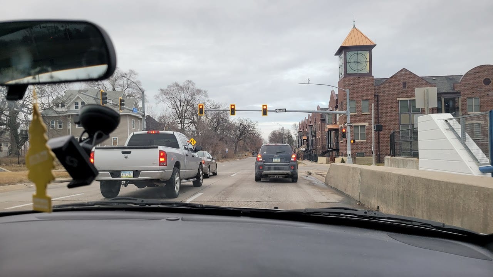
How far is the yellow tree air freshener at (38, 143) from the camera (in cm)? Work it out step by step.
Edge pixels: (35, 90), (34, 210)
True size ≈ 24.6 cm
Apparent size = √((35 − 34)² + (210 − 90)²) = 120 px
Focal length ≈ 360 px
Distance from the camera = focal length × true size ÷ apparent size = 360 × 24.6 ÷ 120 = 73.8 cm
